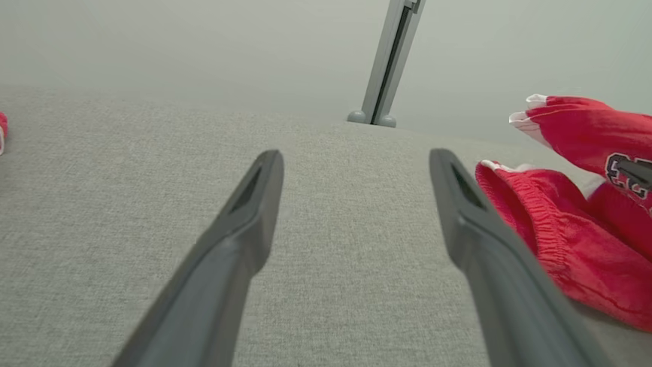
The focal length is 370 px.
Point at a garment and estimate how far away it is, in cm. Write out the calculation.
Pixel: (633, 259)
Edge pixels: (581, 302), (649, 116)
Apparent size = √((649 - 581)² + (302 - 116)²) = 198 px
Real size ≈ 14.2 cm
Depth = focal length × real size / apparent size = 370 × 14.2 / 198 = 26.5 cm
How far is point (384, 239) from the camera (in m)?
0.28
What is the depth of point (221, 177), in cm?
30.1
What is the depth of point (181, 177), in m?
0.29
